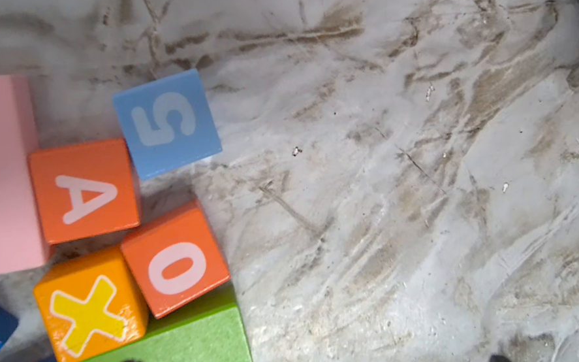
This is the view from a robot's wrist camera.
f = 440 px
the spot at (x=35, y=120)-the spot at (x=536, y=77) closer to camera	the spot at (x=35, y=120)
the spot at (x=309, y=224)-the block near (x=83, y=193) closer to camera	the block near (x=83, y=193)
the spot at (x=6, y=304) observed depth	6.7 inches
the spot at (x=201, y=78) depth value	6.6 inches
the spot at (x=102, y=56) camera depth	6.3 inches
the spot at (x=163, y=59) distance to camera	6.4 inches
